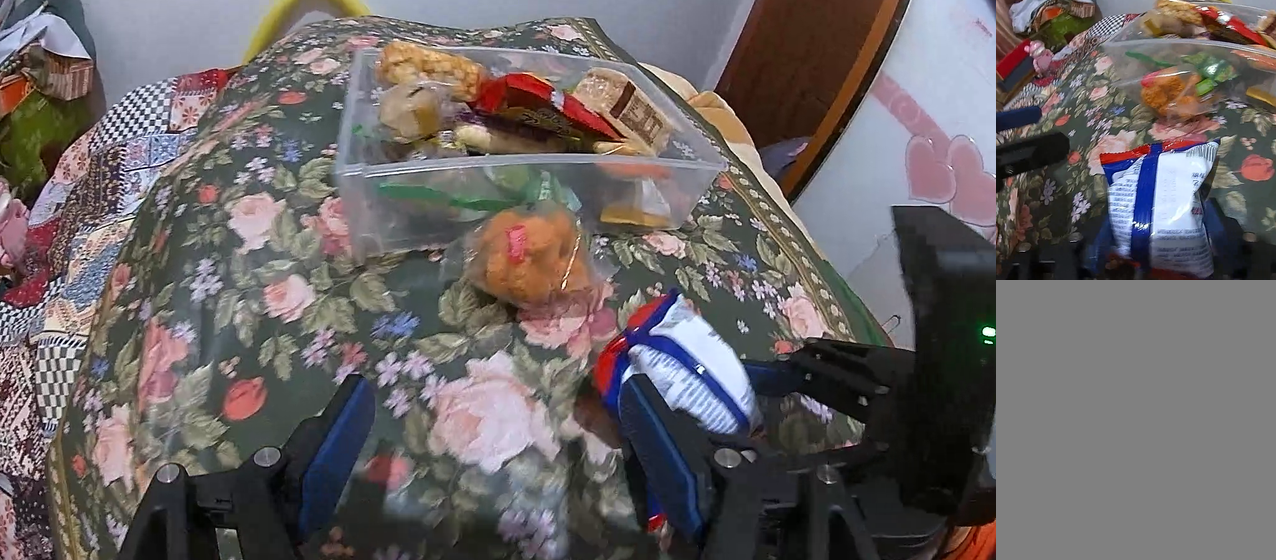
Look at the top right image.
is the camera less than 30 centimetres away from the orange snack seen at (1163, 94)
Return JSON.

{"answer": true}

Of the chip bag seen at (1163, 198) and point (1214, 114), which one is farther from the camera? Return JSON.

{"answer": "point (1214, 114)"}

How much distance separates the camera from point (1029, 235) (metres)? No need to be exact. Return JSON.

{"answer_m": 0.15}

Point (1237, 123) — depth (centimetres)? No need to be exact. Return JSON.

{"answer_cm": 15}

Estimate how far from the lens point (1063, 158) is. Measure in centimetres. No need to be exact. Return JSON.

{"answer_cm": 10}

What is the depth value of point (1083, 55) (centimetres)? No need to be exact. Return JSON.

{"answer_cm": 84}

